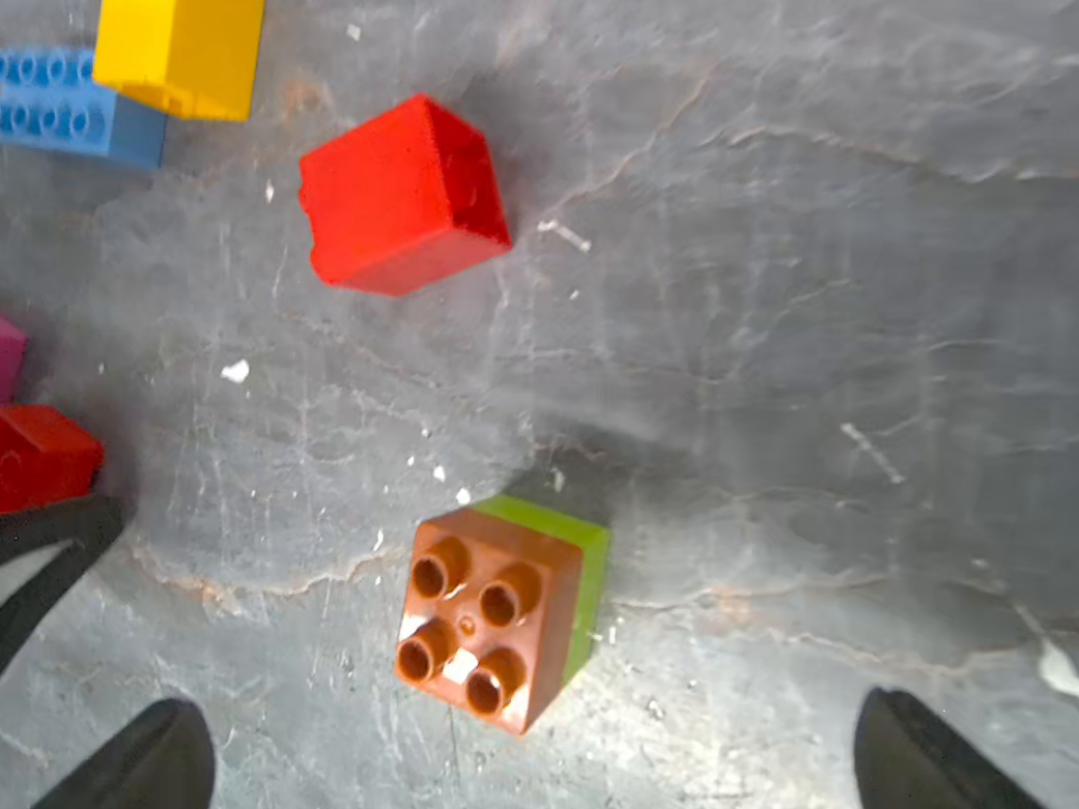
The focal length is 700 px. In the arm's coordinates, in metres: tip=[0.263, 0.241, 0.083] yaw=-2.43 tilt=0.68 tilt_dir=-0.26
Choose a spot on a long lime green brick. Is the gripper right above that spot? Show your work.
Long lime green brick: pixel (548, 524)
Going straight down, the gripper lands at: (670, 593)
Offset right in the image ≈ -0.024 m
Offset up in the image ≈ 0.014 m
Image right, in the arm's axes = (cos(yaw), sin(yaw)) = (cos(-2.43), sin(-2.43)) = (-0.757, -0.653)
Image up, in the arm's axes = (-sin(yaw), cos(yaw)) = (0.653, -0.757)
Move = offset right · image right + offset up · image up = -0.024 · (-0.757, -0.653) + 0.014 · (0.653, -0.757) = (0.027, 0.005) m
Target = tip + move = (0.263, 0.241) + (0.027, 0.005) = (0.290, 0.246) m
Distance to move = √(0.027² + 0.005²) = 0.027 m
Lined up (within 0.02 m)? 0.027 ≥ 0.02, so no
